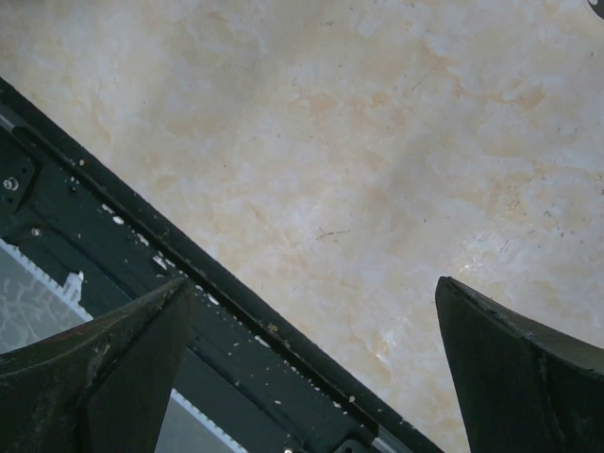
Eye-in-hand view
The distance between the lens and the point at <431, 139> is 32.0 centimeters.
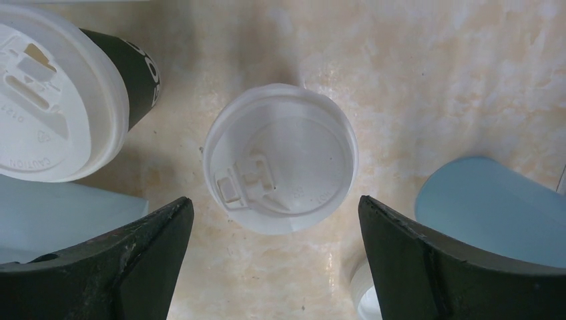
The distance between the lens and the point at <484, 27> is 24.6 centimeters.
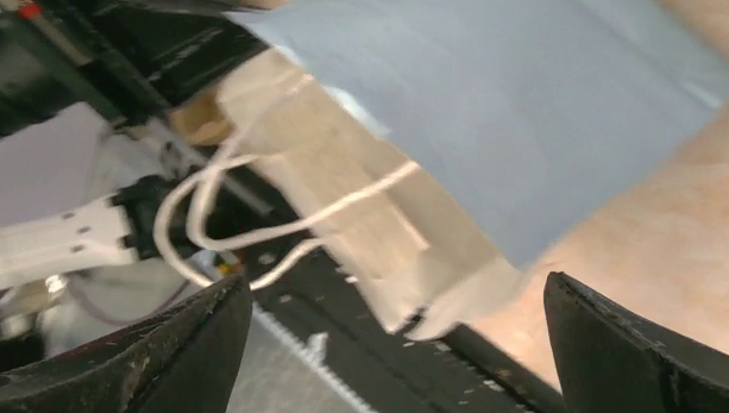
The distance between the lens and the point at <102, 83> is 27.1 centimeters.
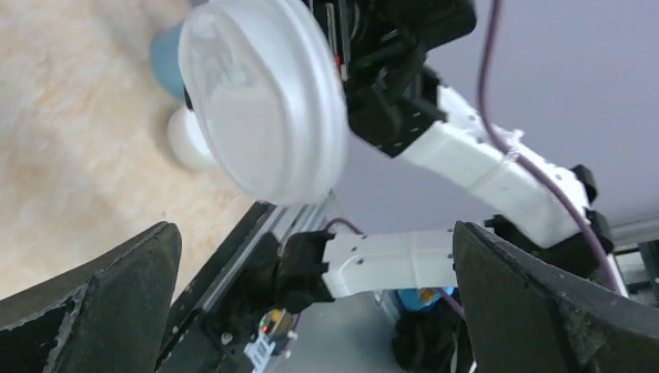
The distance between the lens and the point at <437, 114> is 37.5 centimeters.
